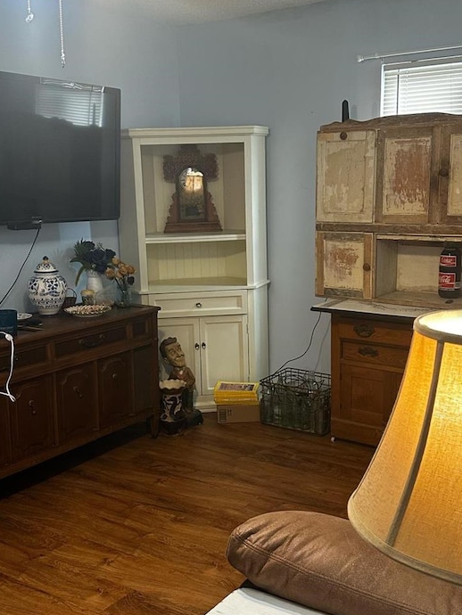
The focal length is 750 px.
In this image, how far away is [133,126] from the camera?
4.64m

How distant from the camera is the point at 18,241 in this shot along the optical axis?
3.94 meters

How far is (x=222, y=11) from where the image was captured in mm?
4451

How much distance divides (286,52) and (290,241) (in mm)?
1142

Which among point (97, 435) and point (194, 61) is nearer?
point (97, 435)

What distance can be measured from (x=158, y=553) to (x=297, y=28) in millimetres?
3113

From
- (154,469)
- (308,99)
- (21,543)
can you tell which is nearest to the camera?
(21,543)

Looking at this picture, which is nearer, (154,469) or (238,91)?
(154,469)

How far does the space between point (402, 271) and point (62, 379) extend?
196 centimetres

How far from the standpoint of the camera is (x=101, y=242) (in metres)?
4.49

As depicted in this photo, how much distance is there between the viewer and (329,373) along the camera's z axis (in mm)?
4654

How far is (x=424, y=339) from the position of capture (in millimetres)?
893

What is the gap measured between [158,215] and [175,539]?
2356mm

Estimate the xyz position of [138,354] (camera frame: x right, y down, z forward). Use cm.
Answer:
(-51, 26, 411)

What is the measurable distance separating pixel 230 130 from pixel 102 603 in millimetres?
2832

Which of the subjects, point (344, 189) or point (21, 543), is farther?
point (344, 189)

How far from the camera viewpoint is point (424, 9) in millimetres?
4023

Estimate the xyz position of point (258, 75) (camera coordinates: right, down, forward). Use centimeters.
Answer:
(17, -144, 464)

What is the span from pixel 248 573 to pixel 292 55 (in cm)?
362

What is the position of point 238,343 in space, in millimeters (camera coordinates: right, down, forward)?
(47, 223, 4617)

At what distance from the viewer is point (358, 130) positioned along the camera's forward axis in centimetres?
388

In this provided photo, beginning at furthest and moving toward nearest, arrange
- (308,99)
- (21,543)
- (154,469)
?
(308,99), (154,469), (21,543)

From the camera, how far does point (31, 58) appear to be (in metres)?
3.94
